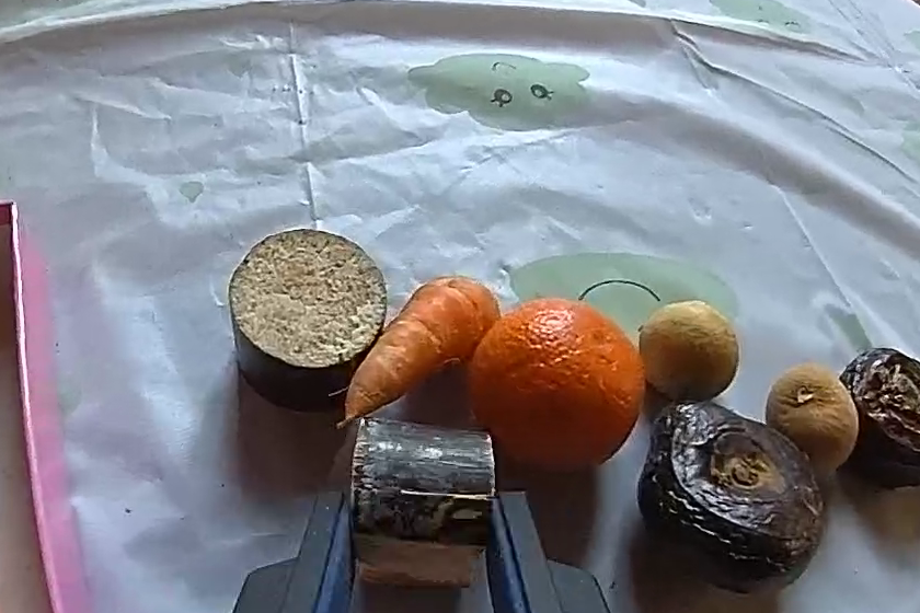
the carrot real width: 1.5 cm.
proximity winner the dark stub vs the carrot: The dark stub.
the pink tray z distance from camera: 13.0 cm.
